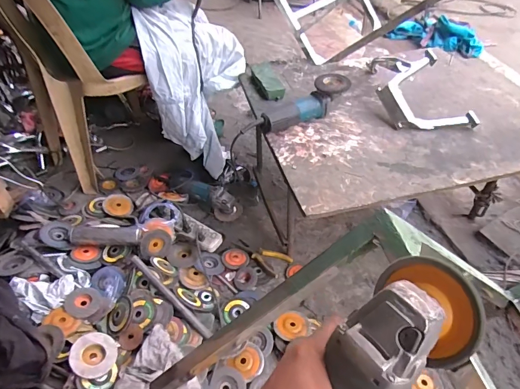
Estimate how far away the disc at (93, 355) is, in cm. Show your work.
Edge pixels: (69, 354), (117, 354)
True size: about 10.9 cm
Size in the image = 117 - 69 = 48 px
Focal length: about 380 px
Depth = focal length * true size / size in the image = 380 * 10.9 / 48 = 86.3 cm
